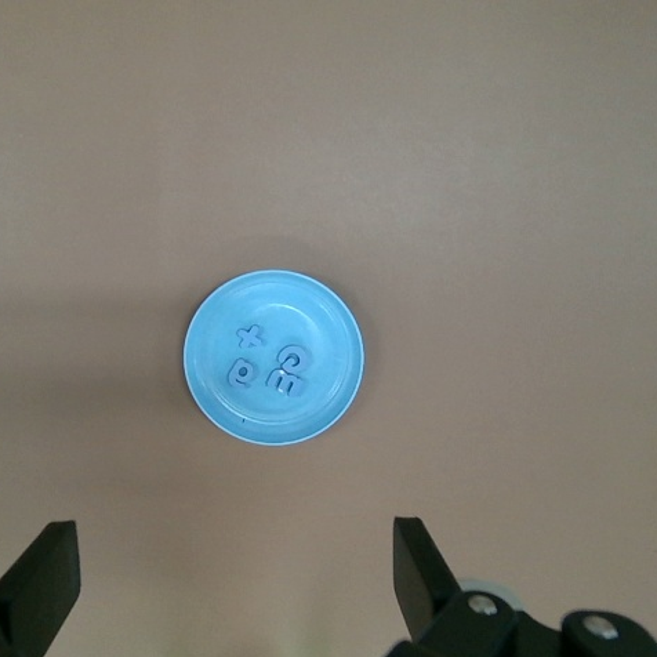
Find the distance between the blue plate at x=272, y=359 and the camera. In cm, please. The blue plate at x=272, y=359 sits about 60.6 centimeters away.
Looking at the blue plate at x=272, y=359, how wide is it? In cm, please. About 19.7 centimeters.
